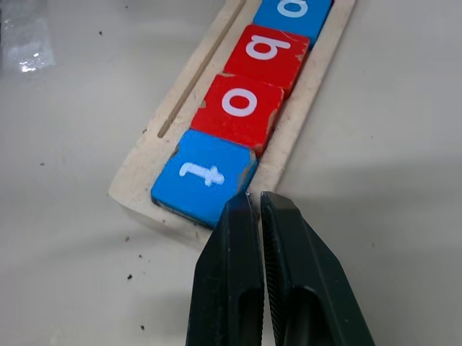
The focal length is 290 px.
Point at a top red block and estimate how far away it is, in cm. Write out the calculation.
Position in the image: (268, 55)
Edges: (237, 42), (300, 69)
Size in pixels = √((300 − 237)² + (69 − 42)²) = 69 px
Real size ≈ 3.1 cm
Distance from the camera = focal length × real size / size in pixels = 290 × 3.1 / 69 = 13.0 cm
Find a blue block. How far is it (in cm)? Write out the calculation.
Position in the image: (211, 169)
Edges: (185, 215), (223, 140)
Size in pixels = √((223 − 185)² + (215 − 140)²) = 84 px
Real size ≈ 3.2 cm
Distance from the camera = focal length × real size / size in pixels = 290 × 3.2 / 84 = 11.0 cm
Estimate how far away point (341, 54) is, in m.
0.137
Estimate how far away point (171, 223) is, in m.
0.110
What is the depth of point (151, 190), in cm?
10.8
